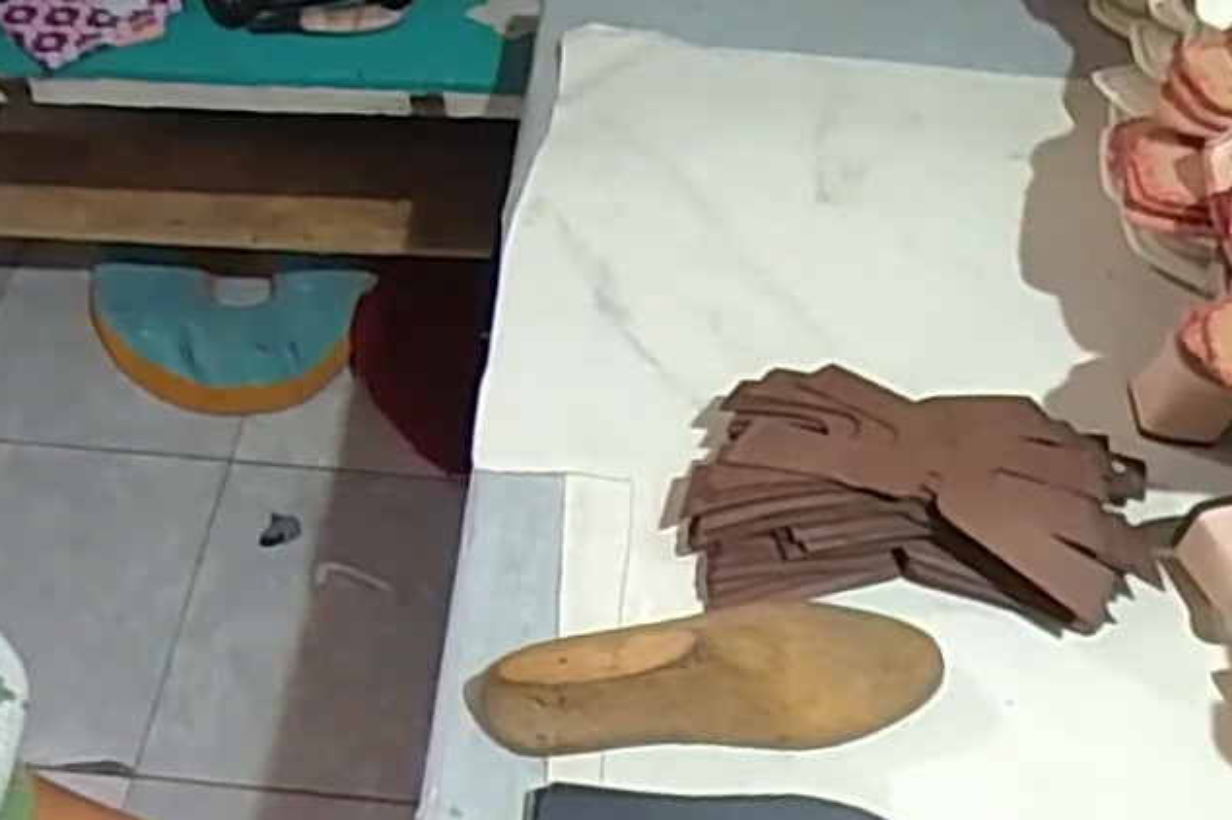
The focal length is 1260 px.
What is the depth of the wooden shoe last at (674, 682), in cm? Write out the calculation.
Opposite edges: (463, 688), (943, 676)
Real span: about 25.0 cm
Span in pixels = sqrt((943 - 463)^2 + (688 - 676)^2) = 480 px
Depth = focal length * real span / span in pixels = 1260 * 25.0 / 480 = 65.6 cm
